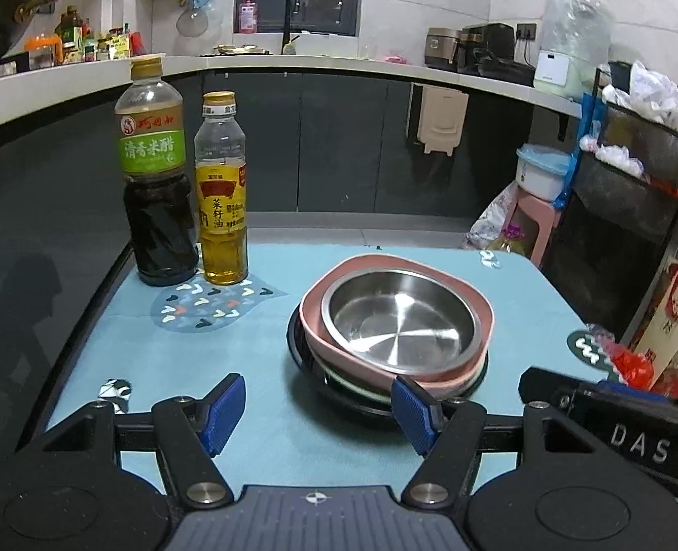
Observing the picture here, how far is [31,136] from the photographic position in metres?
0.31

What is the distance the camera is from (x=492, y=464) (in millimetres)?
245

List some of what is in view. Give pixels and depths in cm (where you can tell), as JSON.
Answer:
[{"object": "dark vinegar bottle", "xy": [156, 177], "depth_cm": 33.8}, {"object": "yellow oil bottle", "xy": [221, 192], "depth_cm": 35.8}, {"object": "steel bowl", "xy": [400, 319]}, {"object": "pink plate", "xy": [484, 309]}, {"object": "worktop", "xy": [225, 360], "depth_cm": 31.7}, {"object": "black plate", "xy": [347, 400]}]

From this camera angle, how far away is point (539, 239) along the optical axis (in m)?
1.07

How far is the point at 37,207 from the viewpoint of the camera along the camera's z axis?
0.35m

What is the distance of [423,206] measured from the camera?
1.63m

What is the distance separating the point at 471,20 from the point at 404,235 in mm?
1291

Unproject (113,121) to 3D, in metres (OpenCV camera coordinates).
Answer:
(-0.383, -0.272, 0.534)

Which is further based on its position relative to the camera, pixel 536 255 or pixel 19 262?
pixel 536 255

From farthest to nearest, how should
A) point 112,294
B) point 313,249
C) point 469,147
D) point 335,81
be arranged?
1. point 469,147
2. point 335,81
3. point 112,294
4. point 313,249

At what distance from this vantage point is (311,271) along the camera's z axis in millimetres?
452

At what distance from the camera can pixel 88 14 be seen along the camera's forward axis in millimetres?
967

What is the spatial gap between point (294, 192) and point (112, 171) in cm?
100.1

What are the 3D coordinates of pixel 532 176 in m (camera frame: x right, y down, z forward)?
(0.611, -0.316, 1.060)

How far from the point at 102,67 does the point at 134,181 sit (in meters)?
0.27

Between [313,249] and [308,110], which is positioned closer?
[313,249]

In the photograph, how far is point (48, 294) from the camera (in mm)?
381

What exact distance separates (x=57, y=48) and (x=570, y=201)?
150.4cm
